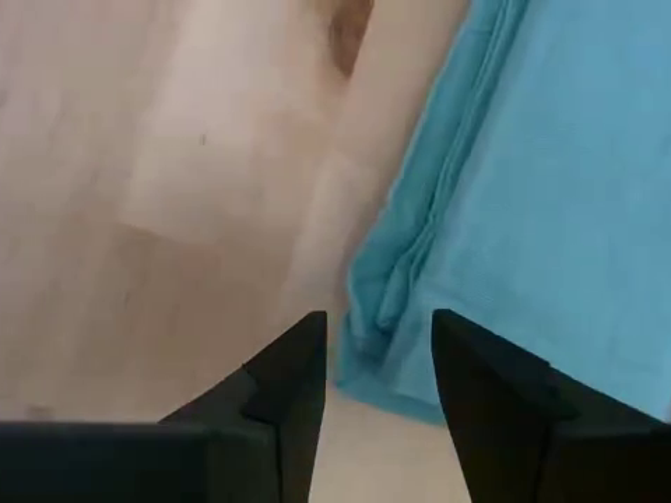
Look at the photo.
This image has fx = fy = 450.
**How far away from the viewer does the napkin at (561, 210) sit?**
Roughly 5.6 inches

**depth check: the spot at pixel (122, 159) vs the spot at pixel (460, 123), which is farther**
The spot at pixel (460, 123)

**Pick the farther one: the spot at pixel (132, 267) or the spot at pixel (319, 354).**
The spot at pixel (132, 267)

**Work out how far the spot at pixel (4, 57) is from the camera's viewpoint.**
Roughly 3.8 inches

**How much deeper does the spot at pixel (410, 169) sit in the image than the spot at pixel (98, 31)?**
Roughly 1.0 inches

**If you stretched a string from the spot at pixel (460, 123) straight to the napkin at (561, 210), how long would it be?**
Roughly 1.7 inches

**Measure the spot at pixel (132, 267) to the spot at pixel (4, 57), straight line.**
Roughly 2.0 inches

